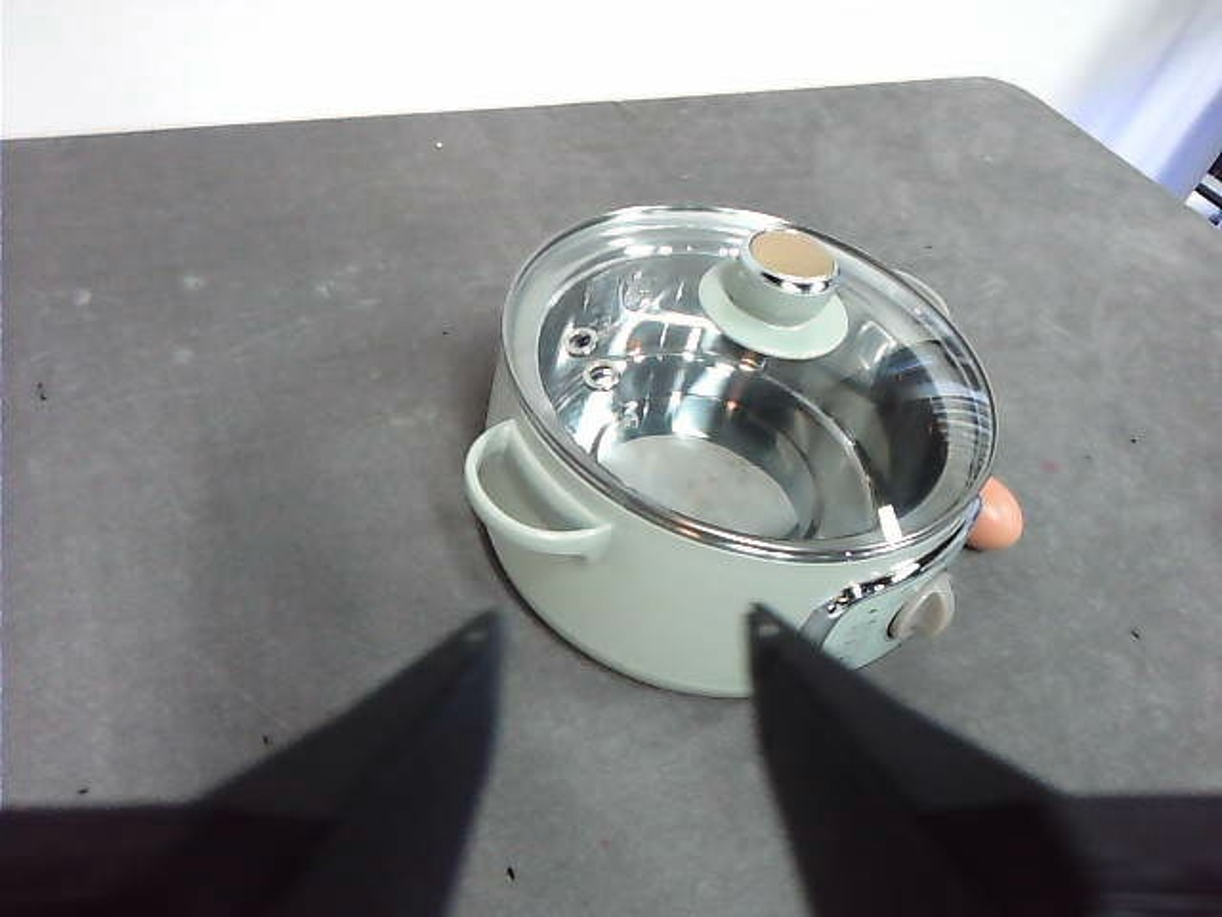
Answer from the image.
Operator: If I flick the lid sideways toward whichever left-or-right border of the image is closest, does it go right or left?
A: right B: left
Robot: A
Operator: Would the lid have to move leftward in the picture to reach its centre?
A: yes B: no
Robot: A
